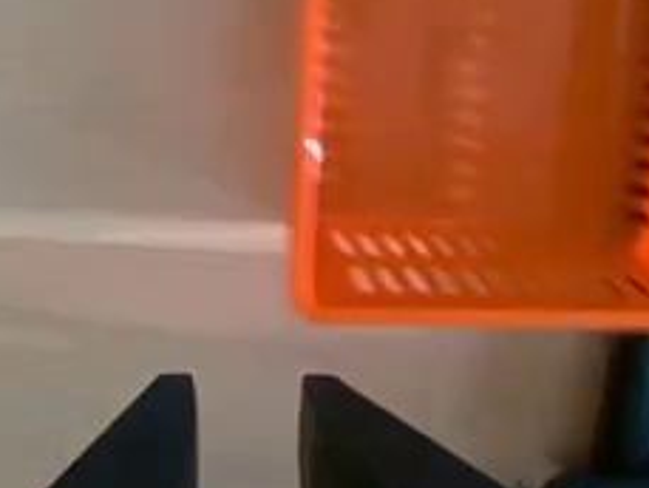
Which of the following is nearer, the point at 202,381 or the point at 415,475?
the point at 415,475

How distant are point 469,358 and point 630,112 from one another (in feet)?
0.273

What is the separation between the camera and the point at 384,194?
0.270 metres

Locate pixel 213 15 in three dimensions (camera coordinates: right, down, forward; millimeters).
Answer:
(-32, -65, 262)

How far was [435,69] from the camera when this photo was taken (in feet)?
0.875

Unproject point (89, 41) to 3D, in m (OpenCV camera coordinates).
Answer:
(-0.067, -0.058, 0.256)

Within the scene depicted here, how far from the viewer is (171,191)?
26.7cm

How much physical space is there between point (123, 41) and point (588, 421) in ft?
0.584

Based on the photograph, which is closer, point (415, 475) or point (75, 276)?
point (415, 475)

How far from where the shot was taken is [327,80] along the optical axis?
0.859 ft

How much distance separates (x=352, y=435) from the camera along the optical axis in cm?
8.9

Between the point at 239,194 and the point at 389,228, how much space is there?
4.4cm

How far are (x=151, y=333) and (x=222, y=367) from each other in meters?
0.024

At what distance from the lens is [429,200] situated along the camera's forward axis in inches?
10.69

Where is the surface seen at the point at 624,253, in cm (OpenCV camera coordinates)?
(8.2, 0.3, 27.9)

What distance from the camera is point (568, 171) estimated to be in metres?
0.275

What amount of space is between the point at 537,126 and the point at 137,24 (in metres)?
0.115

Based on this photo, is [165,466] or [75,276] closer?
[165,466]

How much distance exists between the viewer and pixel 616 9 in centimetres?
27.1

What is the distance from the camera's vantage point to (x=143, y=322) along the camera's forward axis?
0.271m

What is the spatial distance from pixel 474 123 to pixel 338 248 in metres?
0.052
